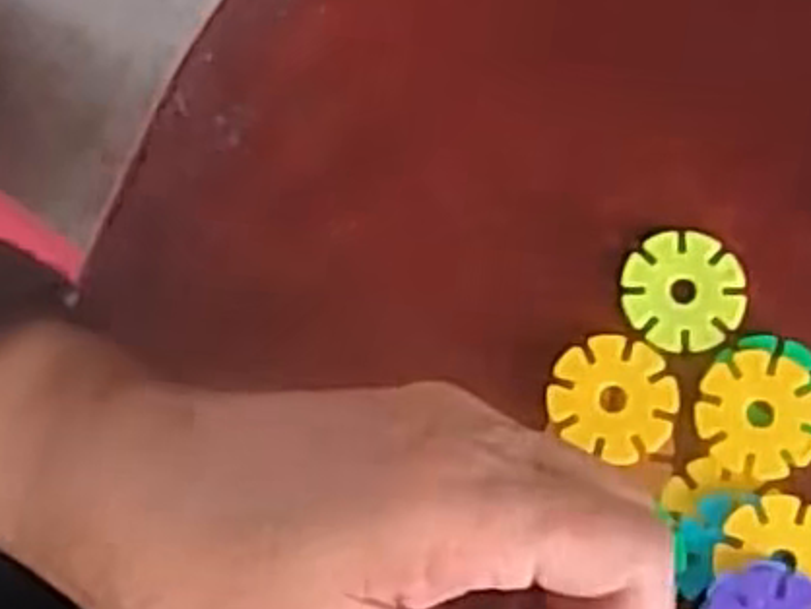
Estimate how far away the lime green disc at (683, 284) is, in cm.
31.7
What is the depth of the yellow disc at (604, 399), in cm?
31.0
